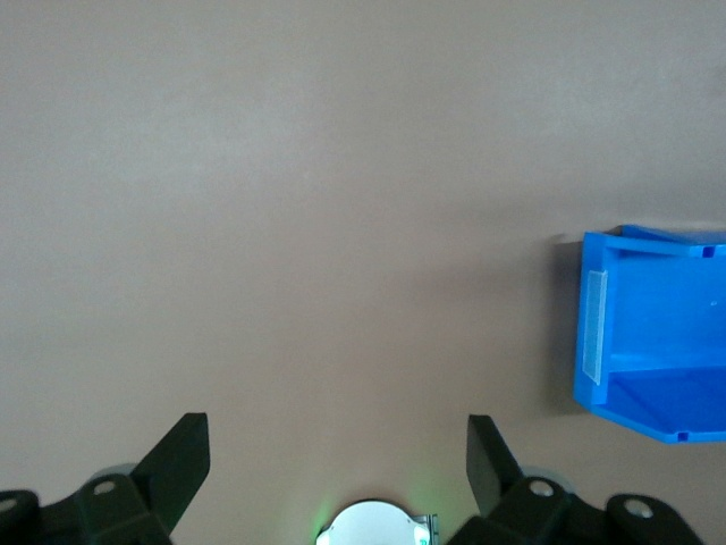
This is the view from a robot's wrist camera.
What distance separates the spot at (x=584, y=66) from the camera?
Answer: 54.8 centimeters.
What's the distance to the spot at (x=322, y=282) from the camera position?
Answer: 60.9 centimeters.
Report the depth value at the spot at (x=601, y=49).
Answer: 54.4 centimeters.
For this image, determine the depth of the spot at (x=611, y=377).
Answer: 64.3 centimeters.
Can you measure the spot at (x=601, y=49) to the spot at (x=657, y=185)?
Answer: 19.1 centimeters.
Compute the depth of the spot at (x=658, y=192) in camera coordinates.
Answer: 58.2 centimeters.
